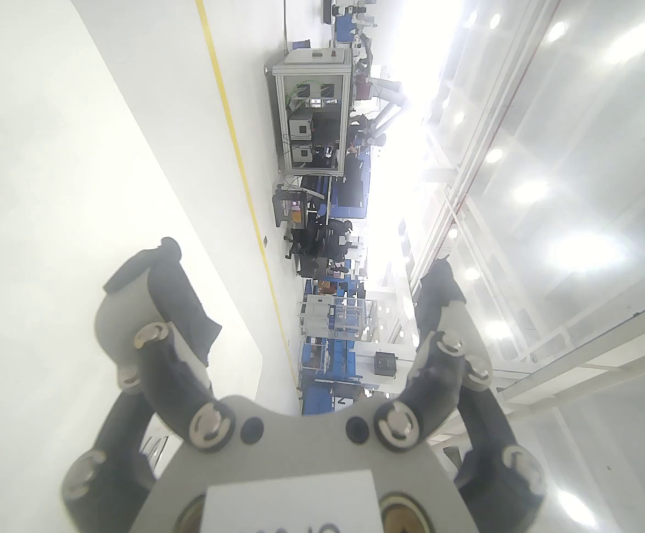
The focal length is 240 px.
camera-nearest of the spot at (88, 329) and the spot at (349, 199): the spot at (88, 329)
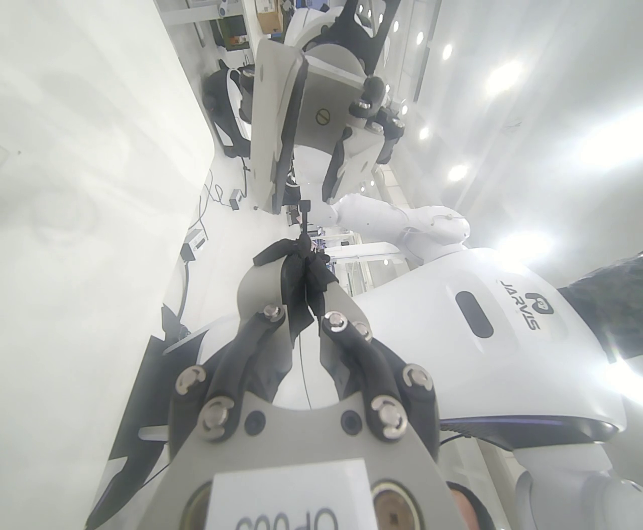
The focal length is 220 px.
camera-nearest of the spot at (492, 398) and the spot at (86, 477): the spot at (86, 477)
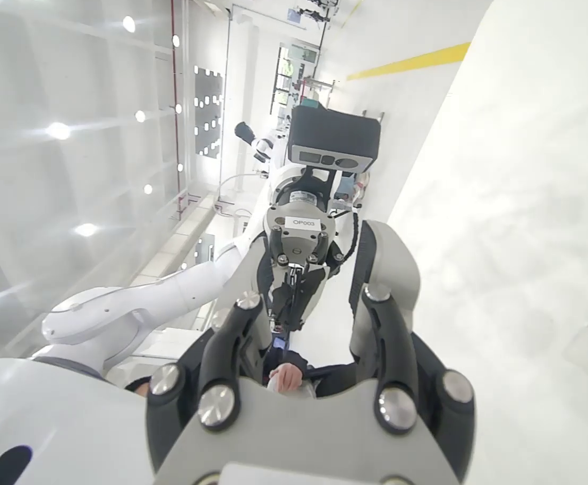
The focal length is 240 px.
camera-nearest of the spot at (331, 322) and the spot at (186, 153): the spot at (331, 322)
